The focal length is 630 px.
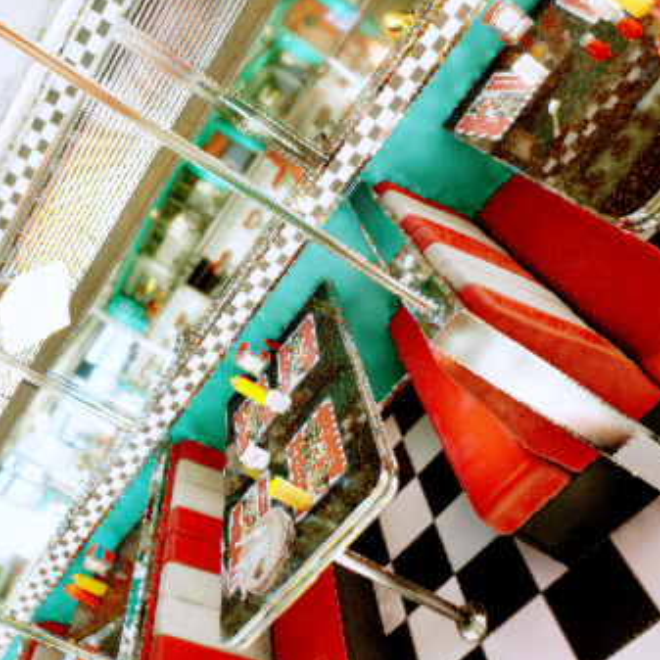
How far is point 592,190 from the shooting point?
200 centimetres

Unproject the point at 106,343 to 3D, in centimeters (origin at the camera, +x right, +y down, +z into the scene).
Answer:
(-136, 8, 363)

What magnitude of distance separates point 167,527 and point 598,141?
2694 mm

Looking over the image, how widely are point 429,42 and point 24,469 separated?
354cm

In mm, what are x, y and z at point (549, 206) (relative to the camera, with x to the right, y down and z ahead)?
(954, -558, 2976)

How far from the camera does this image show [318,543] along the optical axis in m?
2.22

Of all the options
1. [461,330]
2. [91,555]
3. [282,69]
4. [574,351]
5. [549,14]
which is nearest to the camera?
[461,330]

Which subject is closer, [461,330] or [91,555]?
[461,330]

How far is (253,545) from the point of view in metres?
2.47

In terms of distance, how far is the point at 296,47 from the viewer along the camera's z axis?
306 cm

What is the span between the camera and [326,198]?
338cm

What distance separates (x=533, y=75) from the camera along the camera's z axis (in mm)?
2622

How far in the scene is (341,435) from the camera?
2.47 metres

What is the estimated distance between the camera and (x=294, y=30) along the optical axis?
302cm

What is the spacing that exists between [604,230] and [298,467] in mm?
1521

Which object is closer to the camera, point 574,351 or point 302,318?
point 574,351

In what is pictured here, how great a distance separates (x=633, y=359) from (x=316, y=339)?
144cm

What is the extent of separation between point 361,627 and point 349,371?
126cm

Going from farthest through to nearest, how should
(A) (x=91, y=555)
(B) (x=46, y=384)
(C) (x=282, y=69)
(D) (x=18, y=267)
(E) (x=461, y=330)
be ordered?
(A) (x=91, y=555), (B) (x=46, y=384), (D) (x=18, y=267), (C) (x=282, y=69), (E) (x=461, y=330)

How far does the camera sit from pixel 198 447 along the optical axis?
3.93 meters

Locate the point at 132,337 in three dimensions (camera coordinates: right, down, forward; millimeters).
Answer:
(-1202, 47, 3638)

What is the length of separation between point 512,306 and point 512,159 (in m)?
0.73
